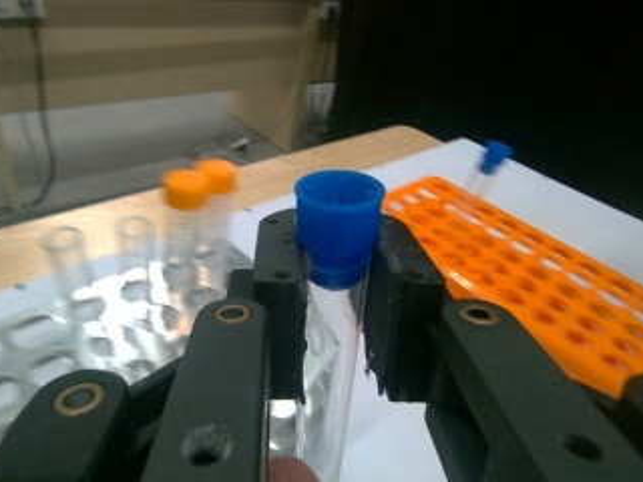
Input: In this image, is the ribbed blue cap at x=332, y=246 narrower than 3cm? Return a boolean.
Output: True
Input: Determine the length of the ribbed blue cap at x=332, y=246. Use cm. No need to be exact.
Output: 3cm
